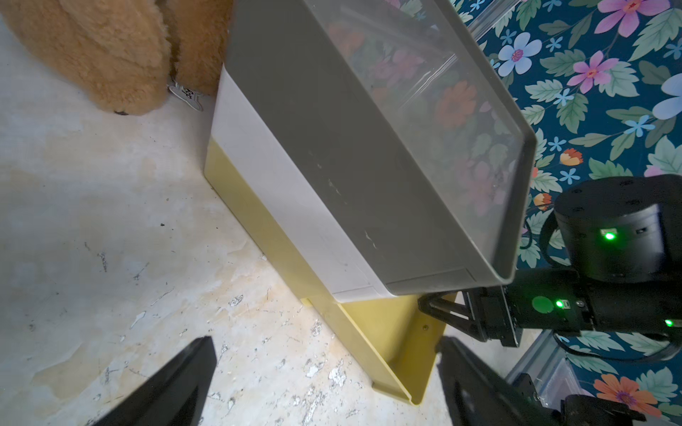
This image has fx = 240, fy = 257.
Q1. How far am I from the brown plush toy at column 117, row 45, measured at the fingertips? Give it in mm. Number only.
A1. 249

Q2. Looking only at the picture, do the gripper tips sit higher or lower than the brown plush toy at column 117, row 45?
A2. lower

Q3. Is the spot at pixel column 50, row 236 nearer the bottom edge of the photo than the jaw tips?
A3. no

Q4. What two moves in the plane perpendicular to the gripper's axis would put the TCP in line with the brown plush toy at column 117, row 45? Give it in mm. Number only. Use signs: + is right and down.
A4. [-161, -115]

